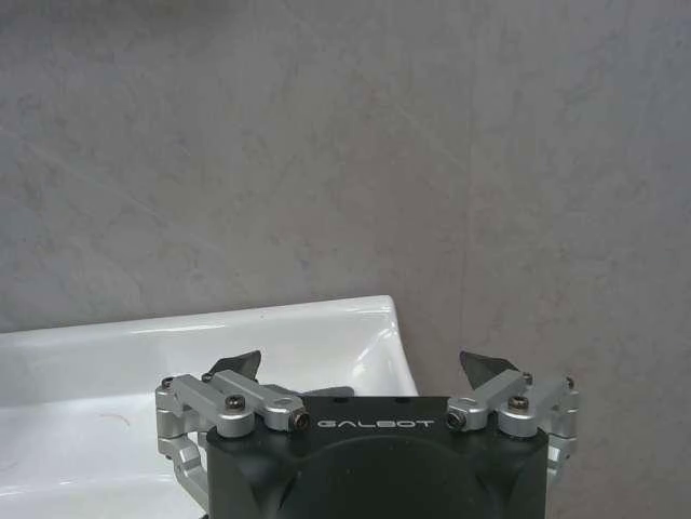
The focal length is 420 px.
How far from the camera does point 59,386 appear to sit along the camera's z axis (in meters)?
0.396

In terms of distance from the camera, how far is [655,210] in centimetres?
40.7

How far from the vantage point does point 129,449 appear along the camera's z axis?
0.357 meters

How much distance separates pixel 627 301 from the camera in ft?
1.495

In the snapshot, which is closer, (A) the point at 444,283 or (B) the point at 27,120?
(B) the point at 27,120

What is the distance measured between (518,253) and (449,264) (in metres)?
0.071

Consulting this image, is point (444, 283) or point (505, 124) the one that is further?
point (444, 283)

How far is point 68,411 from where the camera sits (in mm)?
393

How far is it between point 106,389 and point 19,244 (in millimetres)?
153

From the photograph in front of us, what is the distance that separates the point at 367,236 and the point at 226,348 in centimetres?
16.9

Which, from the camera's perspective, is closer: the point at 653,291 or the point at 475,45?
the point at 475,45

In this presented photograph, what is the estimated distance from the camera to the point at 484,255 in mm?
418

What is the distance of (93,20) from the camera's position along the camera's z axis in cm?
29.9

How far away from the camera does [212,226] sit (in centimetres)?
37.3

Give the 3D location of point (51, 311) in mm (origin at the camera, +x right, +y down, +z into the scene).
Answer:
(-274, 46, 395)

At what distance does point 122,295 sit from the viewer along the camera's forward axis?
395 millimetres

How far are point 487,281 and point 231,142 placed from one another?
0.282 meters

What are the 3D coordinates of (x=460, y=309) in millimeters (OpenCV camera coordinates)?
(127, 49, 444)

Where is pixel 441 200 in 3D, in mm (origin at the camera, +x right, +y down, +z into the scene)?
(92, -57, 386)

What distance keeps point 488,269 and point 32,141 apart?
0.418 m

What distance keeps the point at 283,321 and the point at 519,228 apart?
24.4 centimetres
